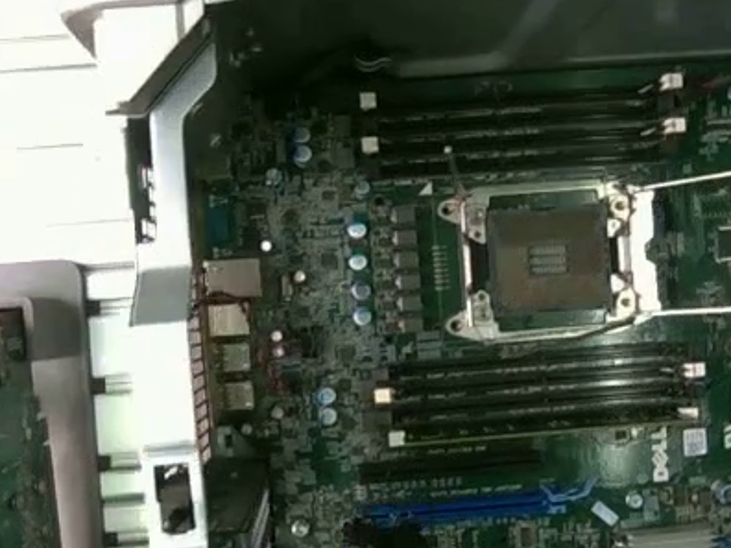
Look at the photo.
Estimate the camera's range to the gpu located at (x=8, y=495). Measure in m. Estimated at 0.293 metres.
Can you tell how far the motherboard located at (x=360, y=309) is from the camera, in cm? Maybe 34.7 centimetres.
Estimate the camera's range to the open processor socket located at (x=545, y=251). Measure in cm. Looks like 35.6 centimetres.
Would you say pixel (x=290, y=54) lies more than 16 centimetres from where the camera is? yes
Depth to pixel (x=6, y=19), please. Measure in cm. 36.7 centimetres.
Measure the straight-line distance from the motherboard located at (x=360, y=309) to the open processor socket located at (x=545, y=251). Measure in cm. 9.3 centimetres or so.
